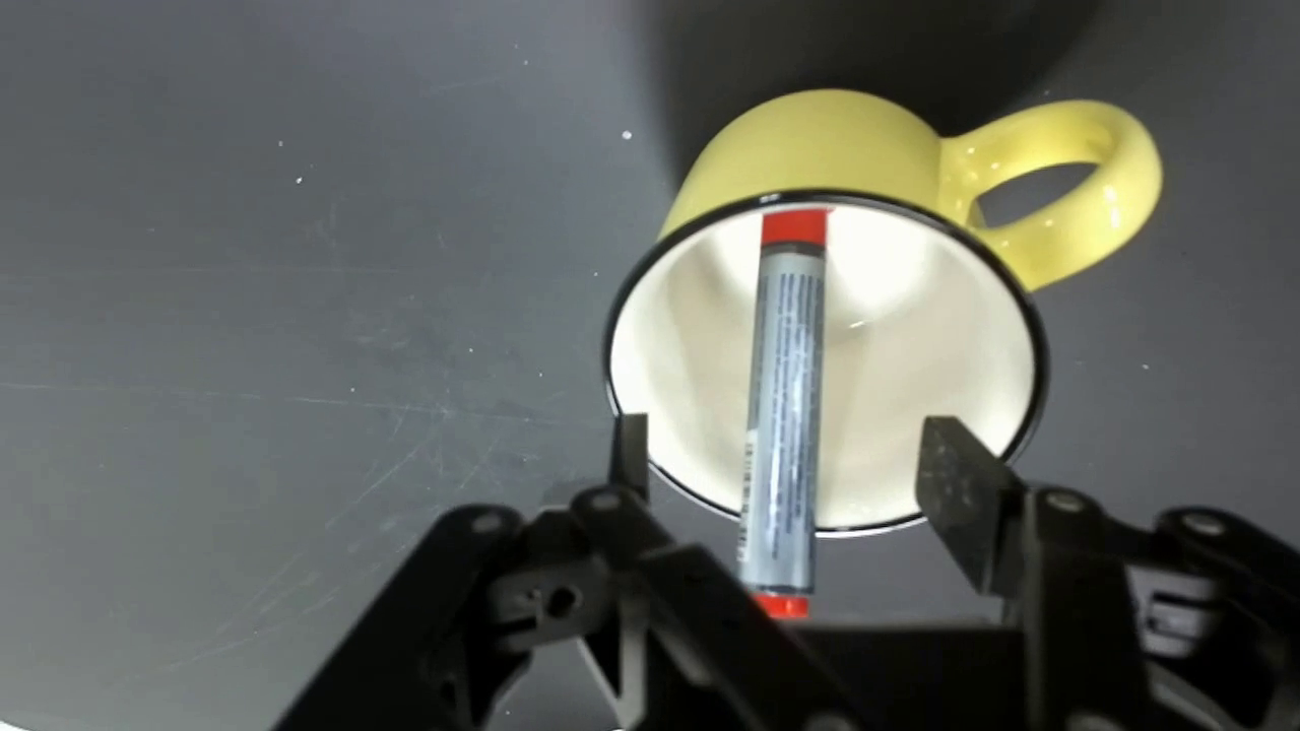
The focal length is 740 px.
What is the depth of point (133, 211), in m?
0.288
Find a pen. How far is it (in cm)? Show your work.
Pixel: (783, 406)
Opposite edges: (748, 410), (819, 414)
Size in pixels = √((819 − 748)² + (414 − 410)²) = 71 px
Actual size ≈ 1.7 cm
Depth = focal length × actual size ÷ size in pixels = 740 × 1.7 ÷ 71 = 17.7 cm
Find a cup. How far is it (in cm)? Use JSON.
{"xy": [811, 151], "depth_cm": 16.5}
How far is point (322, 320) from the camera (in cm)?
30.4
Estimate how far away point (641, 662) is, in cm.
10.3
